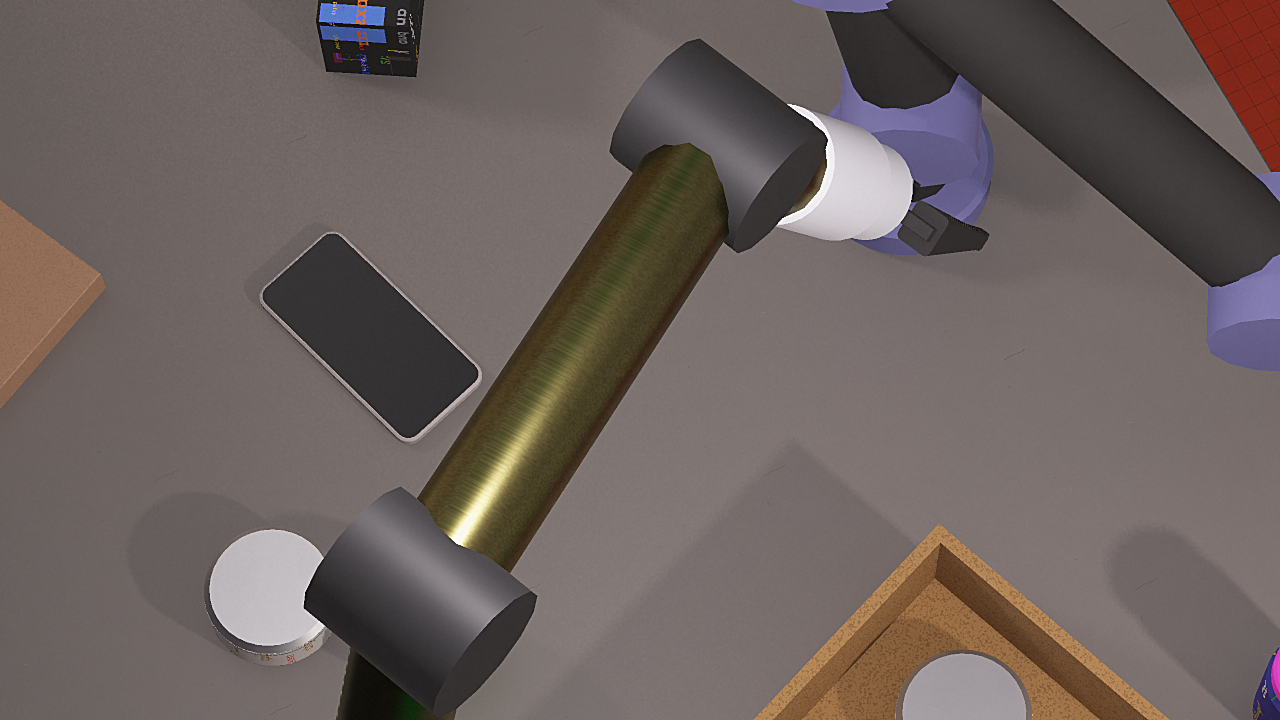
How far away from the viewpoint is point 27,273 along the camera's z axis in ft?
9.14

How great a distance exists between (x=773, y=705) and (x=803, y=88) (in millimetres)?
457

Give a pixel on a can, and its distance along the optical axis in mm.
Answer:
(265,595), 2696 mm

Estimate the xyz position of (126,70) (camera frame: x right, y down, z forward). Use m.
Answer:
(-0.344, -0.194, 2.866)

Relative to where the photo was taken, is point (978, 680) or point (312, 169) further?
point (312, 169)

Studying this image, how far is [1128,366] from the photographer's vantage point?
2.78 meters

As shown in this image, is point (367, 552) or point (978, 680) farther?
point (978, 680)

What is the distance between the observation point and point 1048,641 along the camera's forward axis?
2.65 meters

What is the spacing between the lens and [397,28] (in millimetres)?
2790

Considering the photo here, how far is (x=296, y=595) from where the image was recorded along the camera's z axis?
269.5cm

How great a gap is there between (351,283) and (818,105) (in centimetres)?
33.4

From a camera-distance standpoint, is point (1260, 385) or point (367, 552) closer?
point (367, 552)

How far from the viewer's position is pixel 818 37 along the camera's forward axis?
2.87m

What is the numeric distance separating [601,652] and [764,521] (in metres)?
0.14

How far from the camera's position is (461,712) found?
2.70 metres

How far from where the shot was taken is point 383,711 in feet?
7.04

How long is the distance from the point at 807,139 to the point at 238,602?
2.116 ft

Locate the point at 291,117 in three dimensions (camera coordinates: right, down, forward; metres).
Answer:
(-0.233, -0.162, 2.852)
